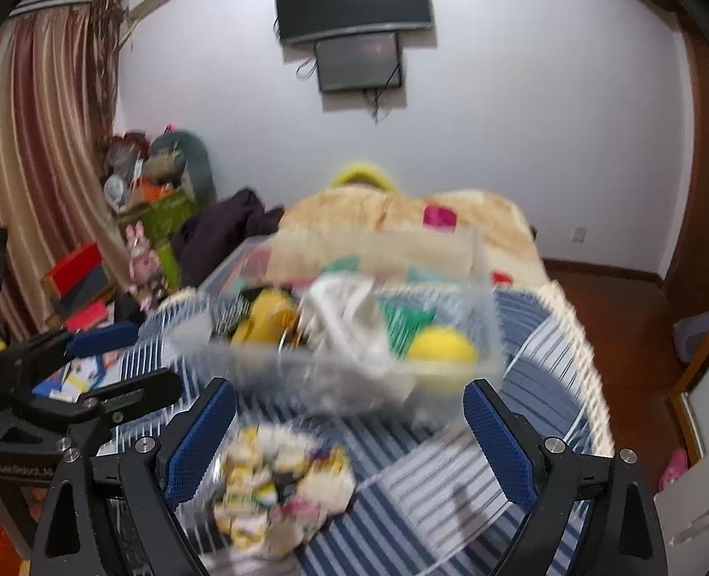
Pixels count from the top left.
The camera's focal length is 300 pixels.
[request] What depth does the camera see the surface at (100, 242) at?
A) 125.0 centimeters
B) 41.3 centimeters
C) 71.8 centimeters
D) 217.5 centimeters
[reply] A)
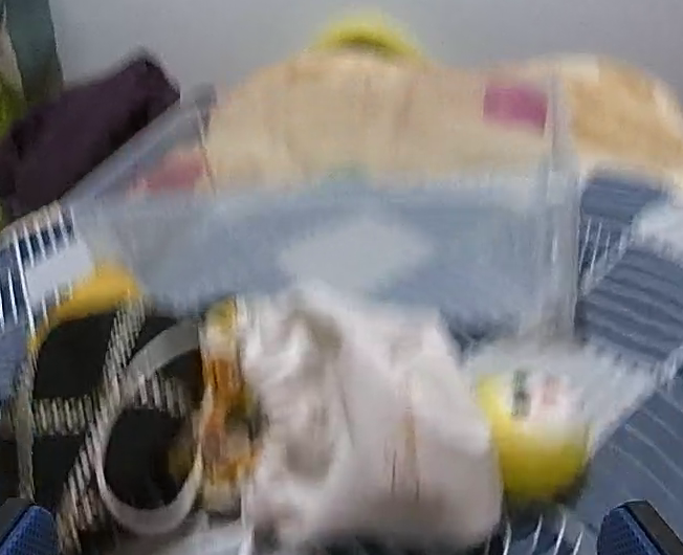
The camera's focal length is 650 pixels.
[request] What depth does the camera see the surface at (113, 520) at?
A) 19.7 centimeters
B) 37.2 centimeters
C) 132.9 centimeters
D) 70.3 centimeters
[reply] A)
